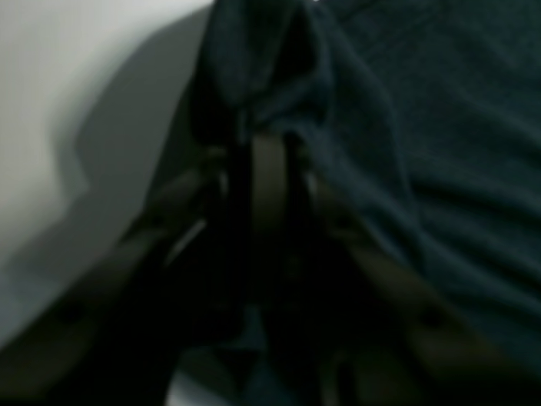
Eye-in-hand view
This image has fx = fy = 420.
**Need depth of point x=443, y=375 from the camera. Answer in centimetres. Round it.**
Its depth is about 6 cm.

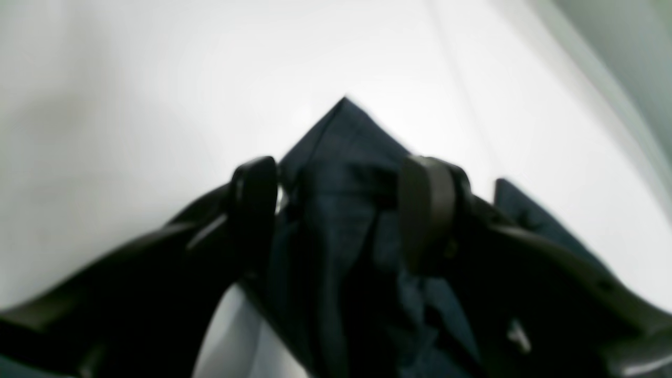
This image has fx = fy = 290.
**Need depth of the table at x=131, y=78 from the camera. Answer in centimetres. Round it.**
Its depth is about 16 cm.

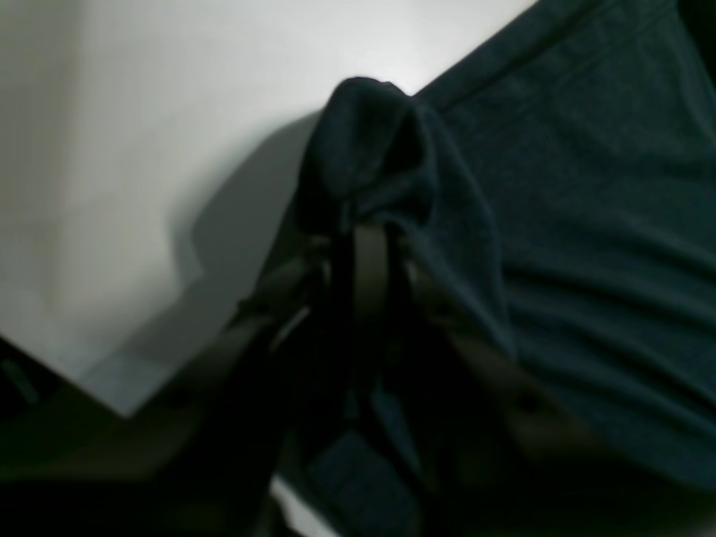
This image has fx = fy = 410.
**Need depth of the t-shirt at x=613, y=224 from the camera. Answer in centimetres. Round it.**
Its depth is about 20 cm.

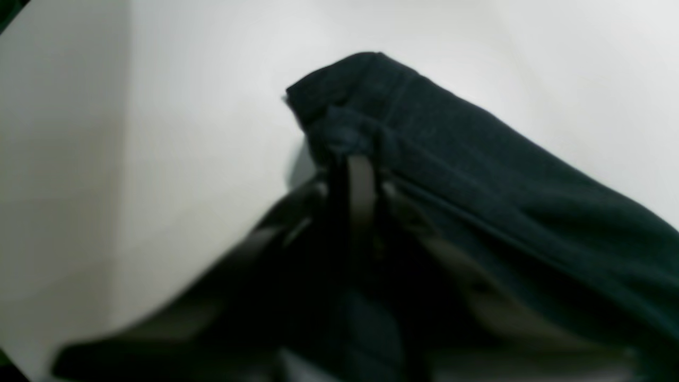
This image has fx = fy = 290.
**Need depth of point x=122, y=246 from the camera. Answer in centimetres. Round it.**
Its depth is about 11 cm.

